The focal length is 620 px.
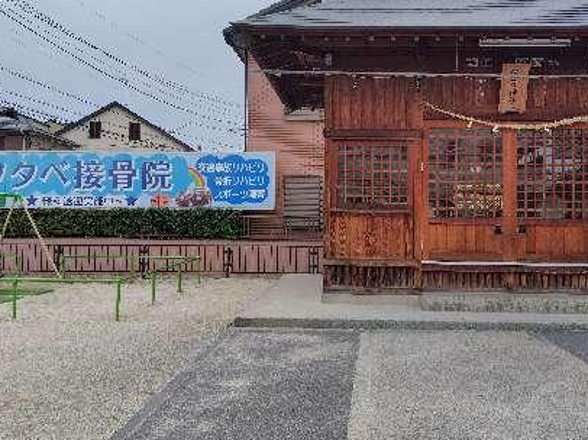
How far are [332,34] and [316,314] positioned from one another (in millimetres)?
4271

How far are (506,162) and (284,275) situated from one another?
6.48 metres

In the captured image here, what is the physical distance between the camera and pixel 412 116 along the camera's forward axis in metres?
10.1

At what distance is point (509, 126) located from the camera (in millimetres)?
9734

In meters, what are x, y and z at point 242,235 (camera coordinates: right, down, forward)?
(-1.45, 0.42, 18.02)

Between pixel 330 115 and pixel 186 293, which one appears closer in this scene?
pixel 330 115

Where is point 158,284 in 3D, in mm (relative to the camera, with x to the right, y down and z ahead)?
(-3024, 1433, 14366)

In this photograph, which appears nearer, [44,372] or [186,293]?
[44,372]

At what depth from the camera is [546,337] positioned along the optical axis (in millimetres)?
8280

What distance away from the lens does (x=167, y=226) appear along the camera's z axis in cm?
1818

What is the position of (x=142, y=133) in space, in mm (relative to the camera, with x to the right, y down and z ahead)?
(-11953, -6879, 50059)

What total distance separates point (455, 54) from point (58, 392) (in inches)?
298

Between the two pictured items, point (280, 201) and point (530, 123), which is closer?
point (530, 123)

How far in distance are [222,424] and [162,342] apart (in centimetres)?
338

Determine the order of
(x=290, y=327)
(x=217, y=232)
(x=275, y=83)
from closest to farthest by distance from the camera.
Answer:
(x=290, y=327), (x=275, y=83), (x=217, y=232)

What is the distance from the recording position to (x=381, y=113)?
10163 millimetres

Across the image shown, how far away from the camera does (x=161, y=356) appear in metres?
7.57

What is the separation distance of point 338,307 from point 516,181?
354 cm

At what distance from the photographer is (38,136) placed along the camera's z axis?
38582 millimetres

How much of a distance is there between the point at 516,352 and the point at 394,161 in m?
3.88

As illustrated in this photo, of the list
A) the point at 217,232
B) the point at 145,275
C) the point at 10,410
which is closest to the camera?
the point at 10,410

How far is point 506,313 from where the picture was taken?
9.56 meters

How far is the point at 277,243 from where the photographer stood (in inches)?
676
